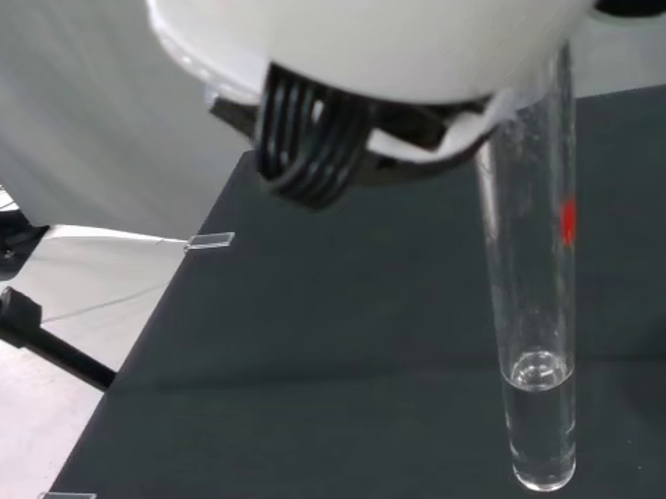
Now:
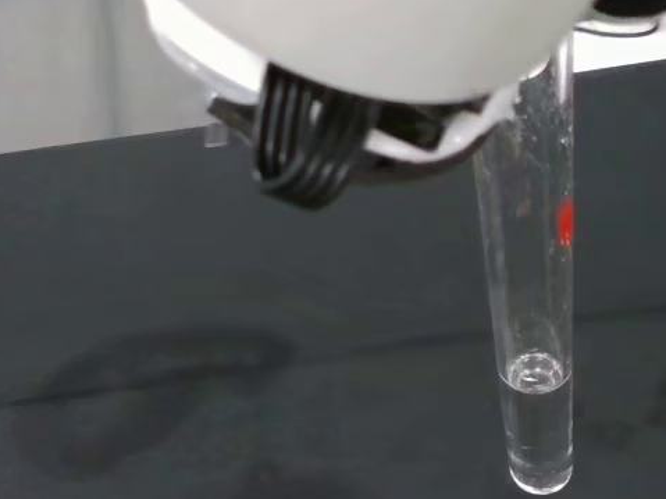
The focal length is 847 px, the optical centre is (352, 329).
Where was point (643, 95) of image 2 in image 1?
out of view
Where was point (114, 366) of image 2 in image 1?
out of view
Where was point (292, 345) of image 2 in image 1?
out of view
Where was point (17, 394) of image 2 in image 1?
[617, 351]
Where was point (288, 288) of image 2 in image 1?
out of view
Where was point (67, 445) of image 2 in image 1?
out of view
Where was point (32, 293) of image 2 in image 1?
[605, 249]
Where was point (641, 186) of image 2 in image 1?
out of view
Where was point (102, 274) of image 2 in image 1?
out of view
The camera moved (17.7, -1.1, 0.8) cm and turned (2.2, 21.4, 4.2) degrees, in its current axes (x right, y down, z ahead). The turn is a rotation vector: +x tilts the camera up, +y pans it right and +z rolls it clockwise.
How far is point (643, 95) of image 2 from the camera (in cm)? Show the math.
Same point in image 1: out of view, so can't triangulate
Estimated depth: about 77.1 cm
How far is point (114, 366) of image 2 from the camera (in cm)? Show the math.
Same point in image 1: out of view, so can't triangulate
Estimated depth: about 56.4 cm
